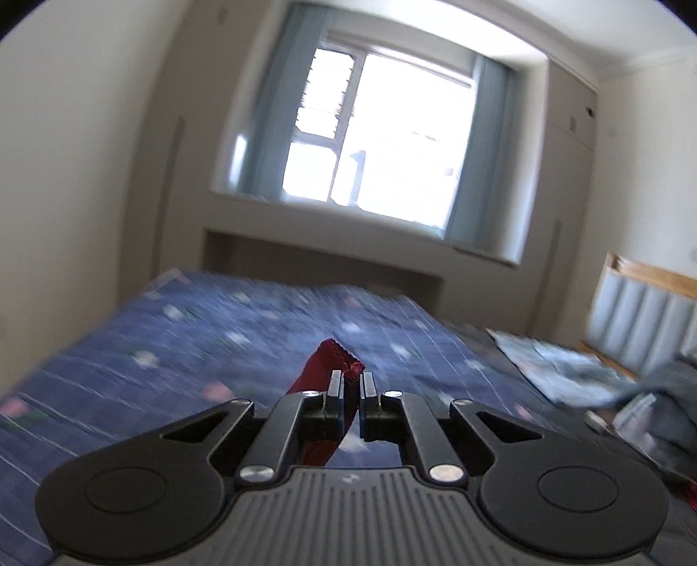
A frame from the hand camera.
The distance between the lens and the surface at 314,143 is 2.08 meters.
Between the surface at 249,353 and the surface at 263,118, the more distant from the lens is the surface at 263,118.
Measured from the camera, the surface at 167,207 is 1.51 meters away.
